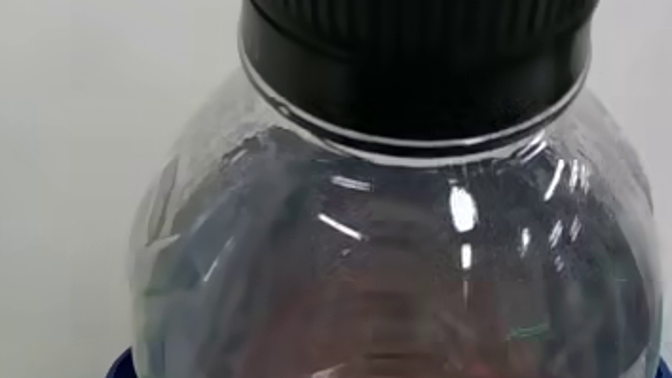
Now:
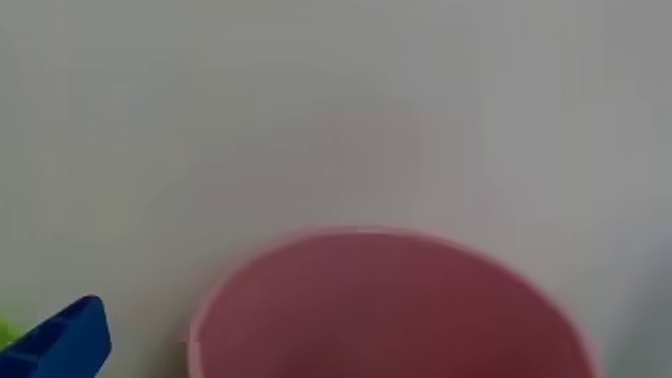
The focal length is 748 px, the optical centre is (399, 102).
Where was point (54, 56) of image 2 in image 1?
[10, 234]
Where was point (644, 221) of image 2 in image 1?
out of view
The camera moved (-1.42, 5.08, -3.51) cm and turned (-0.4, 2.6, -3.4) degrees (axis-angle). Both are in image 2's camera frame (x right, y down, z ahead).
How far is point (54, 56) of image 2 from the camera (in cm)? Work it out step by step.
Same point in image 1: (10, 234)
Lens distortion: small
Without the rotation = (10, 234) rotated by (0.4, -2.6, 3.4) degrees = (-41, 207)
Disparity in y = 207 - 56 = 151 px
Pixels from centre = 207 - 102 = 105 px
Depth = (focal length · move down - pixels from centre · move ahead) / disparity = (748 · 5.08 - 105 · (-3.51)) / 151 = (3799.84 - (-368.55)) / 151 = 4168.39 / 151 = 27.6 cm
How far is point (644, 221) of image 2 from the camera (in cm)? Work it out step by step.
Same point in image 1: out of view, so can't triangulate
Estimated depth ≈ 48.4 cm
